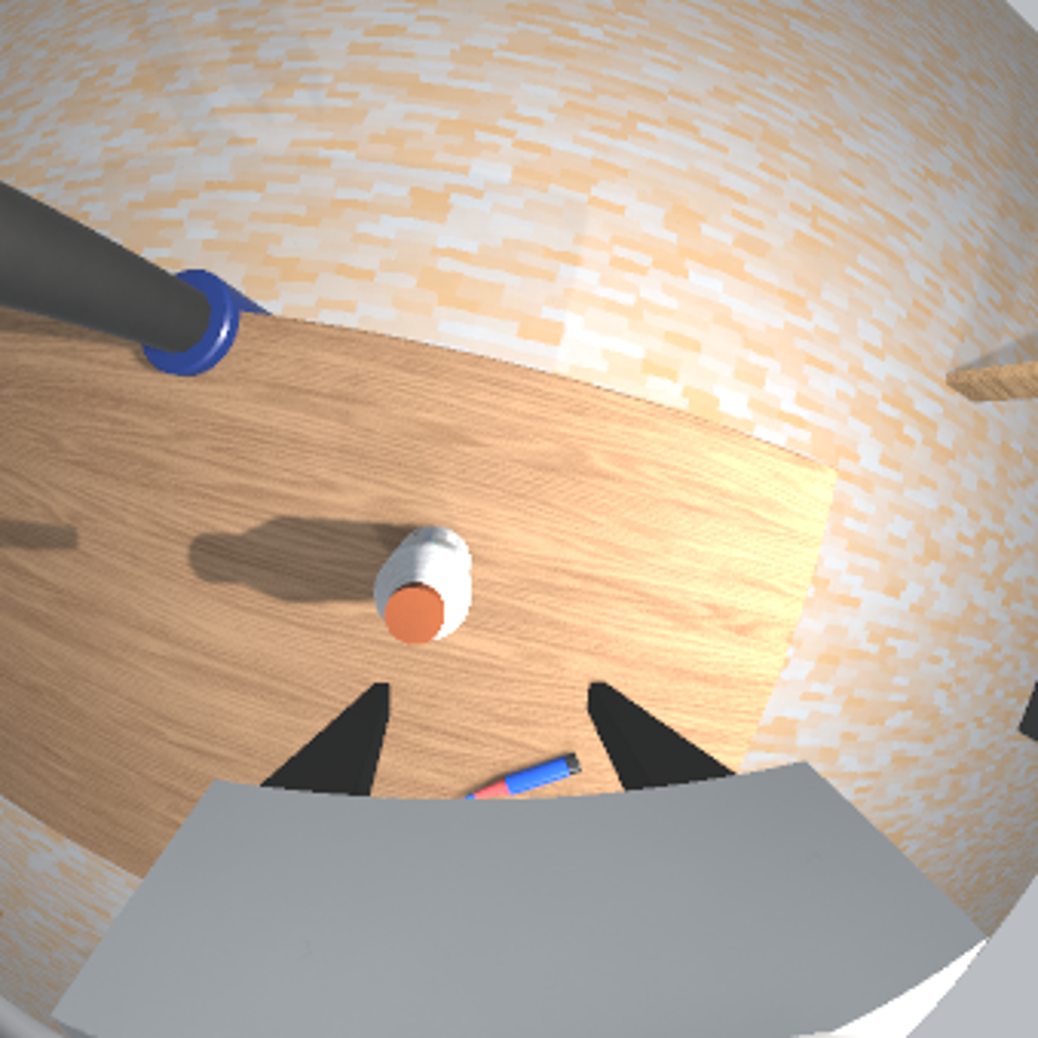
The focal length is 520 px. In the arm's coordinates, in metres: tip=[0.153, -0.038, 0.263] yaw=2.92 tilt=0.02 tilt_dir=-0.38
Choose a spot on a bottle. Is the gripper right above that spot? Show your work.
Bottle: pixel (421, 601)
Going straight down, the gripper lands at: (478, 553)
Error right in the image ≈ -0.030 m
Error up in the image ≈ 0.000 m
Image right, in the arm's axes = (cos(yaw), sin(yaw)) = (cos(2.92), sin(2.92)) = (-0.976, 0.220)
Image up, in the arm's axes = (-sin(yaw), cos(yaw)) = (-0.220, -0.976)
Move = error right × image right + error up × image up = -0.030 × (-0.976, 0.220) + 0.000 × (-0.220, -0.976) = (0.029, -0.007) m
New position = tip + move = (0.153, -0.038) + (0.029, -0.007) = (0.182, -0.045) m
Distance to move = √(0.029² + (-0.007)²) = 0.030 m
Lined up (within 0.02 m)? 0.030 ≥ 0.02, so no
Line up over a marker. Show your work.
Marker: pixel (531, 776)
Going straight down, the gripper lands at: (478, 553)
Error right in the image ≈ 0.047 m
Error up in the image ≈ -0.188 m
Image right, in the arm's axes = (cos(yaw), sin(yaw)) = (cos(2.92), sin(2.92)) = (-0.976, 0.220)
Image up, in the arm's axes = (-sin(yaw), cos(yaw)) = (-0.220, -0.976)
Move = error right × image right + error up × image up = 0.047 × (-0.976, 0.220) + (-0.188) × (-0.220, -0.976) = (-0.005, 0.194) m
New position = tip + move = (0.153, -0.038) + (-0.005, 0.194) = (0.148, 0.156) m
Distance to move = √((-0.005)² + 0.194²) = 0.194 m
Already lined up (within 0.02 m)? 0.194 ≥ 0.02, so no
